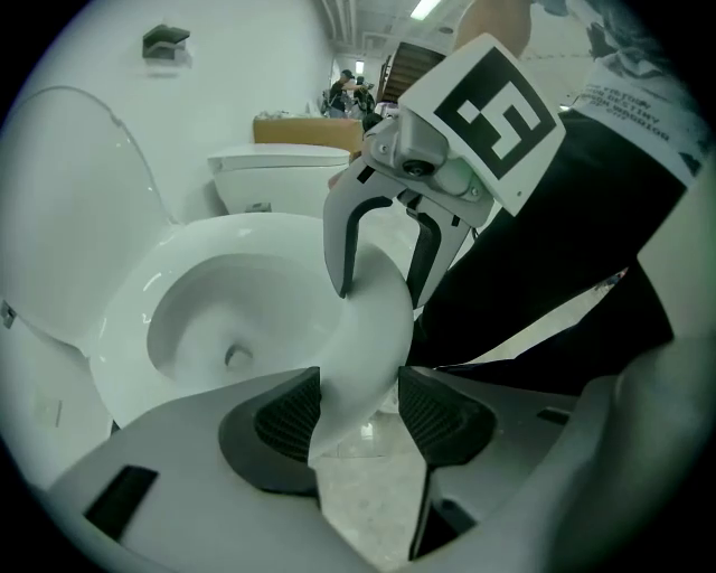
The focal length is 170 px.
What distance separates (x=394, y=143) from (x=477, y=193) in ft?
0.204

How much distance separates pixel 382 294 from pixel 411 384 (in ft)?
0.255

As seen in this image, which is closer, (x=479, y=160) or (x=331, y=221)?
(x=479, y=160)

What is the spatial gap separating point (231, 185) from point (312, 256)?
898mm

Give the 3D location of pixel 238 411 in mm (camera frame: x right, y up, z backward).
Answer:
(-37, -38, -38)

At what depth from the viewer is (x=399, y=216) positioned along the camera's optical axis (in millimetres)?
1422

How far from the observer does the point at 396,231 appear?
1233 millimetres

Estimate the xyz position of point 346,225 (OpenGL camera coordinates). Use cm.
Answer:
(-1.0, 4.4, -11.7)

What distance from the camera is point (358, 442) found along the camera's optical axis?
15.68 inches

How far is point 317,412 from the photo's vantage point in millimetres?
80

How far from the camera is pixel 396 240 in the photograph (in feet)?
3.780

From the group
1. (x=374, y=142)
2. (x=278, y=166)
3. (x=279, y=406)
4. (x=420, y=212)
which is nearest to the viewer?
(x=279, y=406)

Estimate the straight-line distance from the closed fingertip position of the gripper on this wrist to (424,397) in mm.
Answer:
50

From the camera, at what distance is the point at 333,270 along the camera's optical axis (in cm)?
14.1

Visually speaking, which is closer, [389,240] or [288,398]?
[288,398]

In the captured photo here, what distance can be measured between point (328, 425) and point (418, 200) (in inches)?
6.19

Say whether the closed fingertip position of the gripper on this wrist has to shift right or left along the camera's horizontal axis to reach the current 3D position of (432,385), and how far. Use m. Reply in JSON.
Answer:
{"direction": "right", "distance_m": 0.023}

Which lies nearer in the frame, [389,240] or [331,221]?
[331,221]

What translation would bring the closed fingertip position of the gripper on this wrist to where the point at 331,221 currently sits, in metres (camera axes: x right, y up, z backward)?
(-0.028, 0.101, -0.006)

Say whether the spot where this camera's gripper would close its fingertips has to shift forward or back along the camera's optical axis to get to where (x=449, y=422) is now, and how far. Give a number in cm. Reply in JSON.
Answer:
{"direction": "back", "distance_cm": 6.3}

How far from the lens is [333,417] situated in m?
0.087

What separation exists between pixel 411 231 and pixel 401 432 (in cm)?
127.8

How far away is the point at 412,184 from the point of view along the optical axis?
96mm

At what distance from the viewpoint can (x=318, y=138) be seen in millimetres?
1002

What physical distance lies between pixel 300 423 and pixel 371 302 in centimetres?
9.8

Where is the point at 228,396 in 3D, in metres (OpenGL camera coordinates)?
(-0.046, -0.039, -0.044)

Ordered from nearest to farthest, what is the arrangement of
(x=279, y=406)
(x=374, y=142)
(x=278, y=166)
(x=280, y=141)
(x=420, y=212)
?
1. (x=279, y=406)
2. (x=374, y=142)
3. (x=420, y=212)
4. (x=278, y=166)
5. (x=280, y=141)
